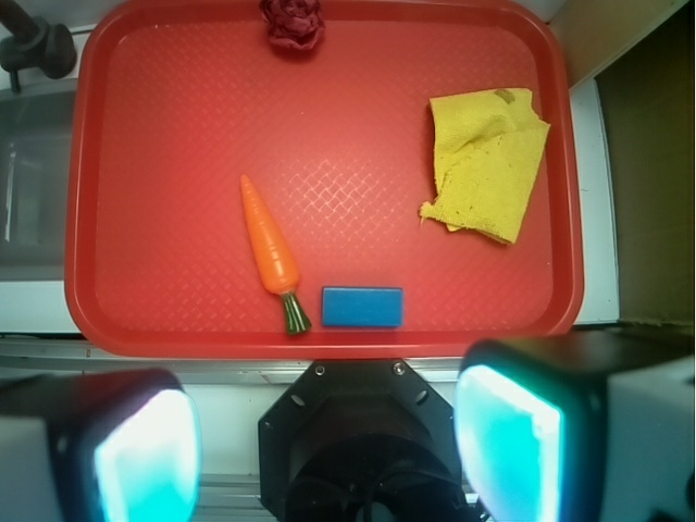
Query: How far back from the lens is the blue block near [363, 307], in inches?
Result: 10.7 inches
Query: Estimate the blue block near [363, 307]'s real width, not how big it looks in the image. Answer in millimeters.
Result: 30 millimeters
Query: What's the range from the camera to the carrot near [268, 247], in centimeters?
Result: 27.3 centimeters
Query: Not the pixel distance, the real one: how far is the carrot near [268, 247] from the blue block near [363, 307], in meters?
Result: 0.085 meters
